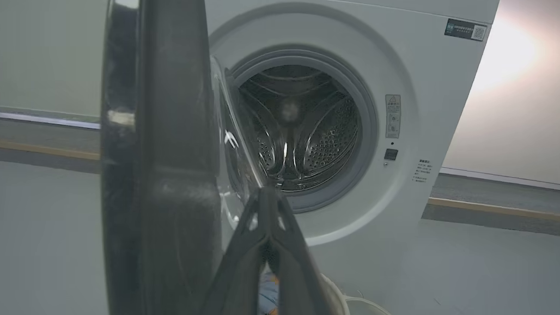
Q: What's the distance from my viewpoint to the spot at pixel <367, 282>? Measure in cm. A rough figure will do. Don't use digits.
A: Fifty-nine centimetres
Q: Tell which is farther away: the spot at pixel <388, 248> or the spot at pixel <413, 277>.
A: The spot at pixel <413, 277>
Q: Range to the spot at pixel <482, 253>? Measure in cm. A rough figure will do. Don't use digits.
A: Ninety-eight centimetres
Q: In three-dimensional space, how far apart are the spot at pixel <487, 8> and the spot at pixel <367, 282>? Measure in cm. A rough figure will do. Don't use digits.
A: Fifty-five centimetres
